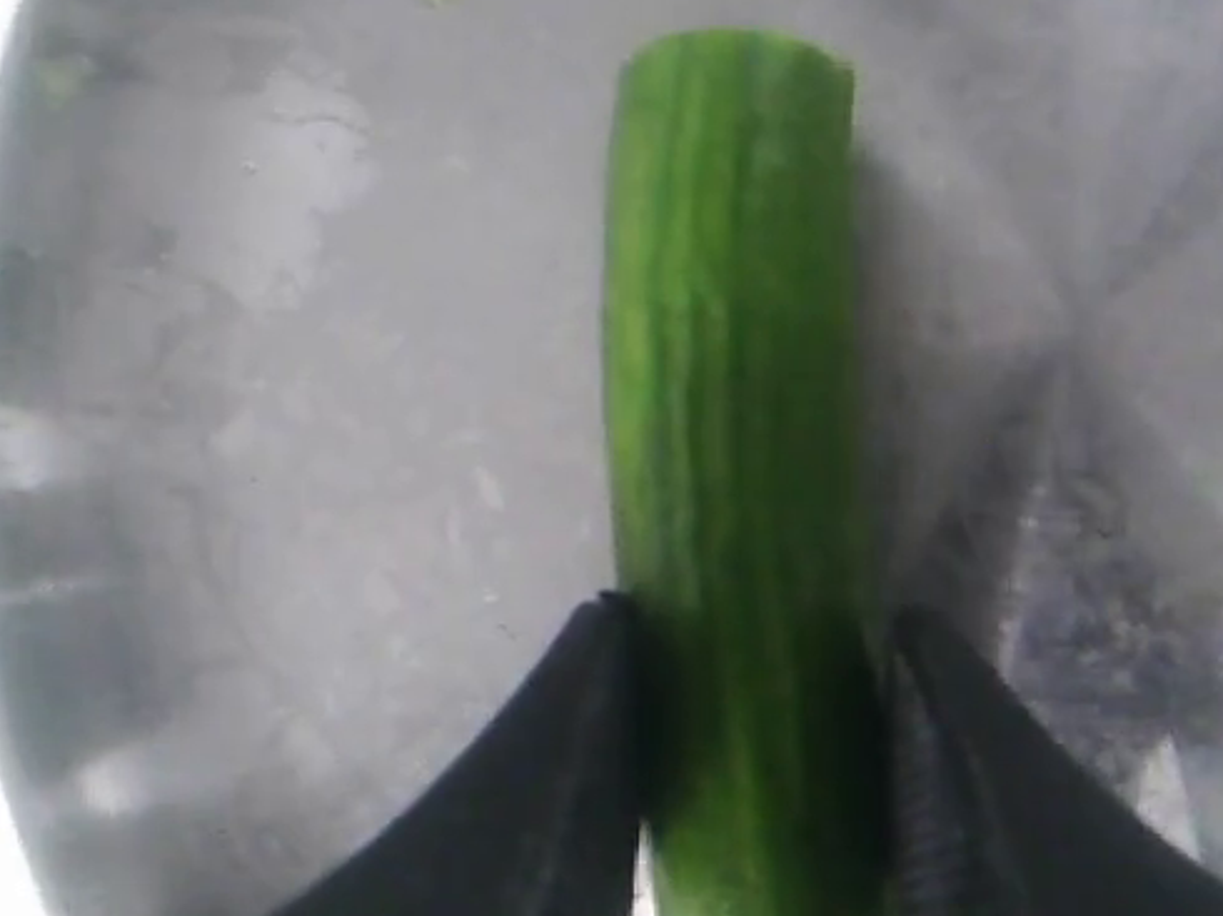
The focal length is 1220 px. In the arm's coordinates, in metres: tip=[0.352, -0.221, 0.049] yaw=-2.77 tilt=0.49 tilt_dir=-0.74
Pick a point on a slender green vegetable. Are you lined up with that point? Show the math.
Slender green vegetable: at (730, 475)
Spot straight below the gripper: (761, 696)
Offset right in the picture ≈ 0.000 m
Offset up in the picture ≈ 0.022 m
Picture right, in the arm's axes = (cos(yaw), sin(yaw)) = (cos(-2.77), sin(-2.77)) = (-0.932, -0.363)
Picture up, in the arm's axes = (-sin(yaw), cos(yaw)) = (0.363, -0.932)
Move = offset right × picture right + offset up × picture up = 0.000 × (-0.932, -0.363) + 0.022 × (0.363, -0.932) = (0.008, -0.021) m
Goal = tip + move = (0.352, -0.221) + (0.008, -0.021) = (0.360, -0.242) m
Length of the move = √(0.008² + (-0.021)²) = 0.022 m
Lined up (within 0.02 m)? 0.022 ≥ 0.02, so no
